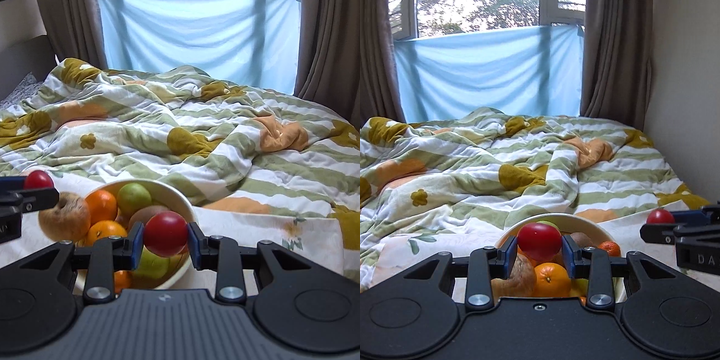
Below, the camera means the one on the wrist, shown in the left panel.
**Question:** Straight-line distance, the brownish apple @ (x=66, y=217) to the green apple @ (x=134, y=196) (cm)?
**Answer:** Looks like 10.5 cm.

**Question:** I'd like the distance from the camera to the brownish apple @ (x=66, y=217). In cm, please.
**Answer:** Looks like 23.7 cm.

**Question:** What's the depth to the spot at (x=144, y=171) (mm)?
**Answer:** The depth is 667 mm.

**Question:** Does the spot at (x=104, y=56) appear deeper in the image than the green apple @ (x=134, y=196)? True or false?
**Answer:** True.

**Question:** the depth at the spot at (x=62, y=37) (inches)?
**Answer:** It's roughly 46.7 in from the lens.

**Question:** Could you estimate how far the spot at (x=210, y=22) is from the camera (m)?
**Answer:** It's roughly 1.091 m from the lens.

